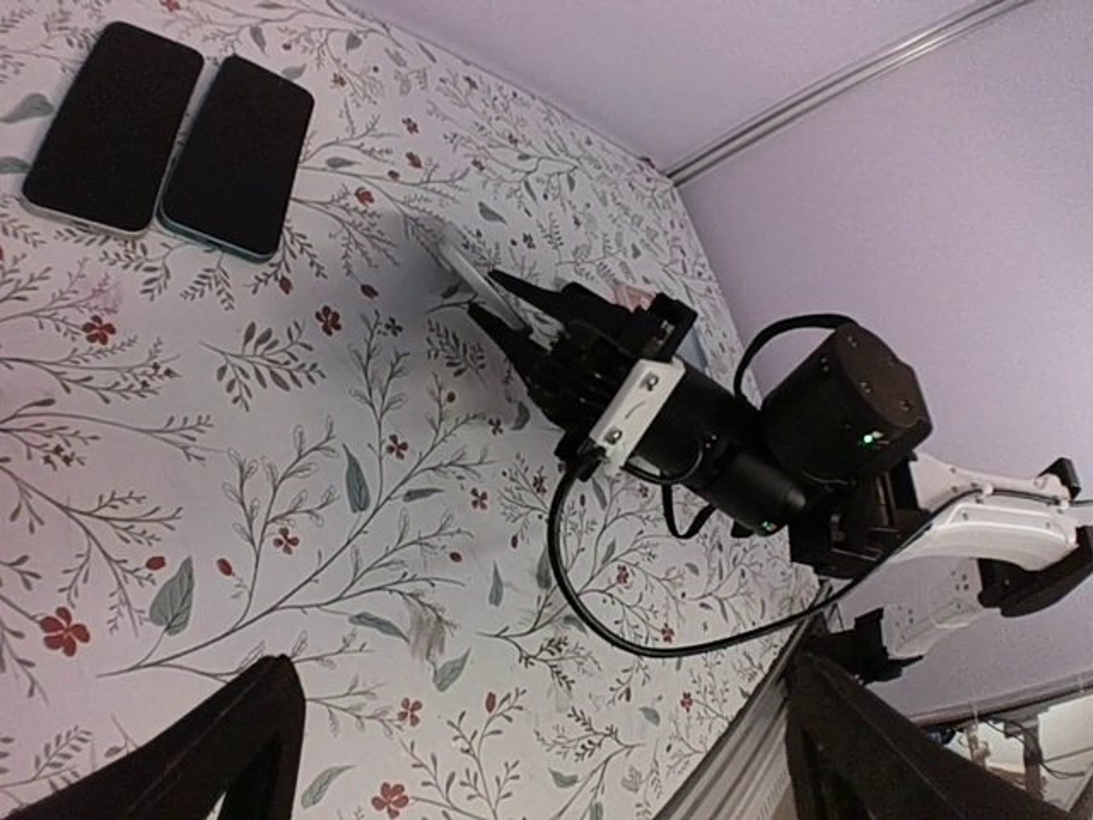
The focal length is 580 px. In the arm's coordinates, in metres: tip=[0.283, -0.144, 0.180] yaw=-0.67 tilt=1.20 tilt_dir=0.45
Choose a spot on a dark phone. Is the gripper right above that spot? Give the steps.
Dark phone: pixel (105, 154)
Where the gripper would land: (223, 682)
Gap right in the image ≈ -0.136 m
Gap up in the image ≈ 0.210 m
Image right, in the arm's axes = (cos(yaw), sin(yaw)) = (cos(-0.67), sin(-0.67)) = (0.784, -0.621)
Image up, in the arm's axes = (-sin(yaw), cos(yaw)) = (0.621, 0.784)
Move = gap right * image right + gap up * image up = -0.136 * (0.784, -0.621) + 0.210 * (0.621, 0.784) = (0.024, 0.249) m
New position = tip + move = (0.283, -0.144) + (0.024, 0.249) = (0.307, 0.105) m
Distance to move = sqrt(0.024^2 + 0.249^2) = 0.250 m
Lined up (within 0.02 m)? 0.250 >= 0.02, so no
